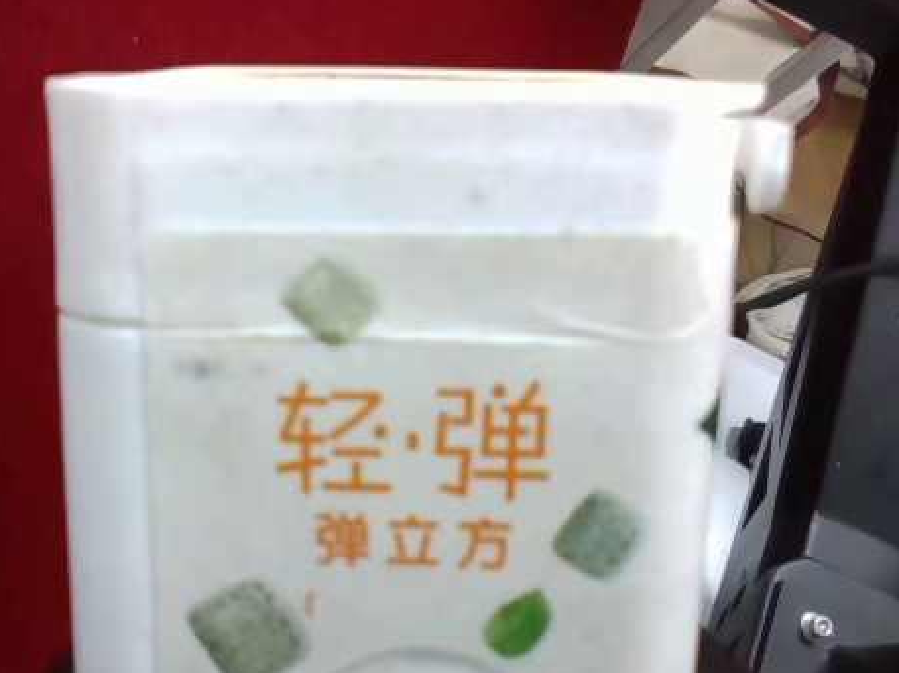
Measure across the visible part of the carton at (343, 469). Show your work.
Physical size ≈ 4.1 cm
Edge pixels: (65, 469), (709, 469)
Size in pixels = 709 − 65 = 644 px
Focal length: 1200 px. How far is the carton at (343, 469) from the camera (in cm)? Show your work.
Depth = focal length × physical size ÷ size in pixels = 1200 × 4.1 ÷ 644 = 7.6 cm
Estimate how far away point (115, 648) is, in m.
0.08
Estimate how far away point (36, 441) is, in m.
0.37
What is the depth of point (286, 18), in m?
0.44
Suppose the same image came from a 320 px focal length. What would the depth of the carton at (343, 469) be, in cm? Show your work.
Depth = focal length × physical size ÷ size in pixels = 320 × 4.1 ÷ 644 = 2.0 cm
